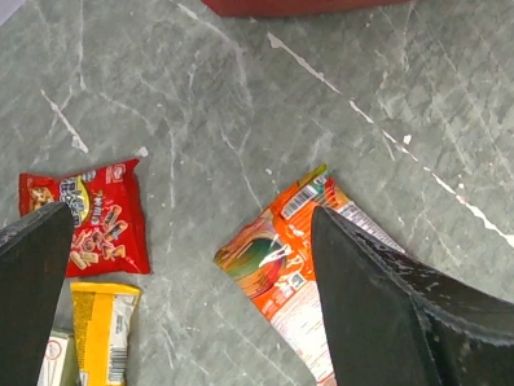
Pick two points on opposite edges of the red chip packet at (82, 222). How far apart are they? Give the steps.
Physical span ≈ 10.0 cm
Edge pixels: (77, 174), (88, 275)
Apparent span = √((88 - 77)² + (275 - 174)²) = 102 px
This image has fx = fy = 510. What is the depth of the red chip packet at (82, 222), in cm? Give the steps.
Depth = focal length · physical span / apparent span = 510 · 10.0 / 102 = 50.0 cm
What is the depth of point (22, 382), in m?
0.11
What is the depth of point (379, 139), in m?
0.46
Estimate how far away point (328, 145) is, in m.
0.48
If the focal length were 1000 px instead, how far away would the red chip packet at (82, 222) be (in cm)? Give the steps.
Depth = focal length · physical span / apparent span = 1000 · 10.0 / 102 = 98.0 cm
